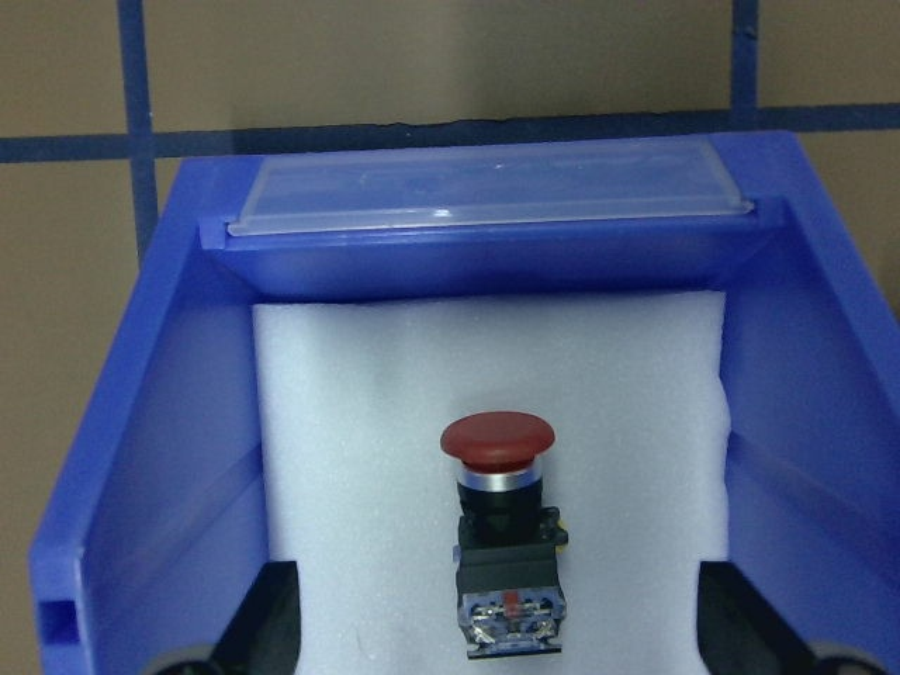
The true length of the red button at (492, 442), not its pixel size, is four centimetres.
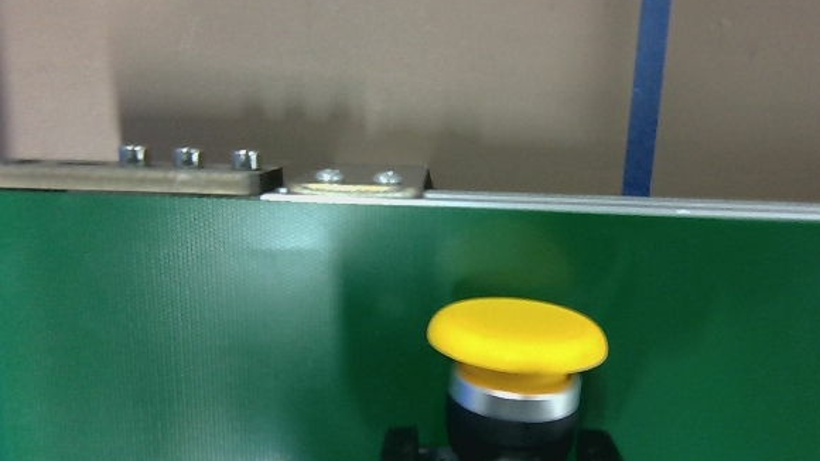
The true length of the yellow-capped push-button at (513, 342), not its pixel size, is four centimetres.
